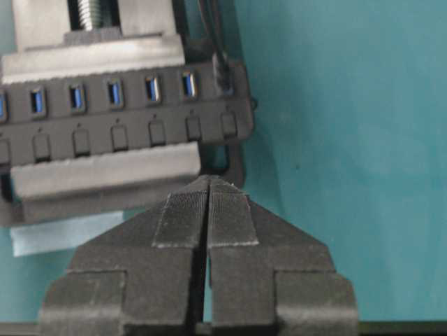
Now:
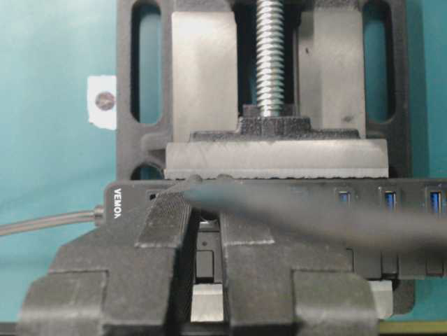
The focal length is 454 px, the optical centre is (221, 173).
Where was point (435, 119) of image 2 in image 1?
[247, 36]
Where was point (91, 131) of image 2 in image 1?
out of view
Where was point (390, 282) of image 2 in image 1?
[194, 142]
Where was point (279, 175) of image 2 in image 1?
[97, 71]
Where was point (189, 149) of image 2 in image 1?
[21, 59]
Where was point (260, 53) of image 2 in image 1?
out of view
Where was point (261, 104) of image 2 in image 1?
[83, 23]
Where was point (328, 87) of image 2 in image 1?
[144, 10]
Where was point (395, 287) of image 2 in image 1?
[225, 169]
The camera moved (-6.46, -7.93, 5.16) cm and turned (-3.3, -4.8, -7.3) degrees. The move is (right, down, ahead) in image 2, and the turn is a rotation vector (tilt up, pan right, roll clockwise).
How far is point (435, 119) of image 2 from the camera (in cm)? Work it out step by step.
Match in image 1: (247, 36)
Lens distortion: small
With the camera's turn undone = (247, 36) rotated by (3.3, 4.8, 7.3) degrees = (306, 12)
Shift in x = 306 - 435 = -129 px
Pixels from centre = 306 - 221 = 85 px
Depth = (focal length · move right - pixels from centre · move ahead) / shift = (454 · (-6.46) - 85 · 5.16) / (-129) = (-2932.84 - 438.6) / (-129) = -3371.44 / (-129) = 26.1 cm
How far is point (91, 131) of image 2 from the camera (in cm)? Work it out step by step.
Match in image 1: out of view, so can't triangulate
Depth by eye ≈ 25.4 cm
